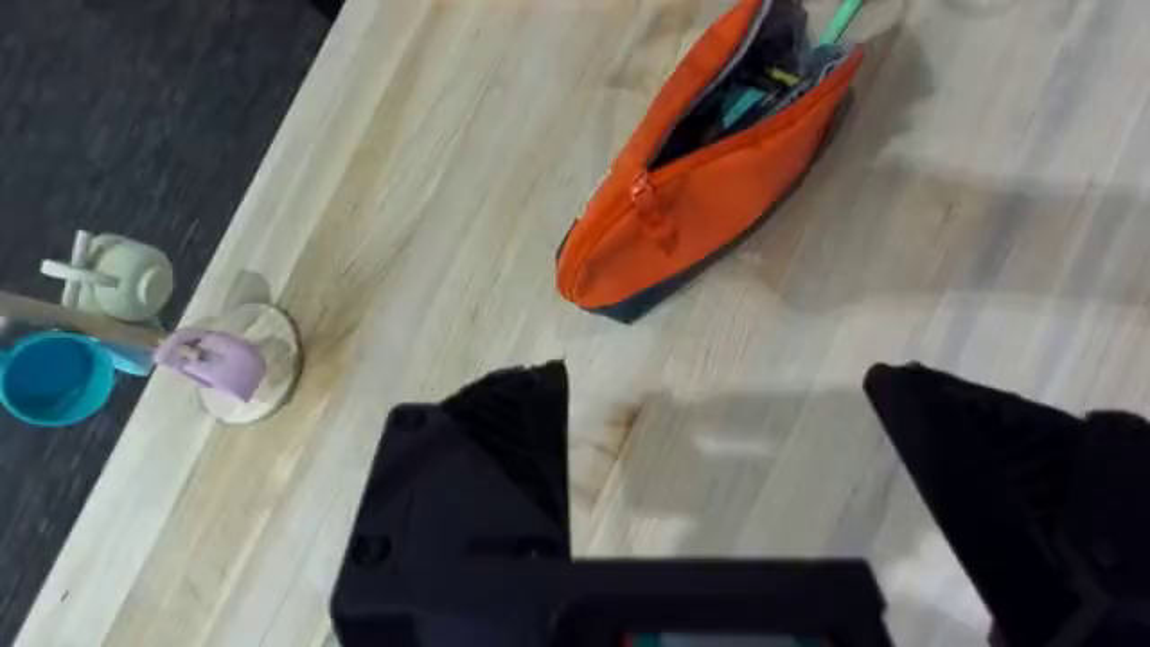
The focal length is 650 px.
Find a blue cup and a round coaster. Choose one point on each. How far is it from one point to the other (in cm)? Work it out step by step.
Blue cup: pixel (58, 371), depth ≈ 40.2 cm
Round coaster: pixel (257, 322), depth ≈ 54.2 cm
Gap in the image plane ≈ 6.4 cm
Depth gap = 54.2 − 40.2 = 14.0 cm
Total distance = √(gap in the image plane² + depth gap²) = √(6.4² + 14.0²) = 15.4 cm
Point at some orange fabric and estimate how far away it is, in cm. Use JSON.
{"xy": [665, 214], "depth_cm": 38.4}
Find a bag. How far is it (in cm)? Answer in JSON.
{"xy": [716, 155], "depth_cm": 37.7}
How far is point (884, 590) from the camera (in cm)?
37.9
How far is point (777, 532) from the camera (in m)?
0.403
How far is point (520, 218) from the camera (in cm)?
49.8
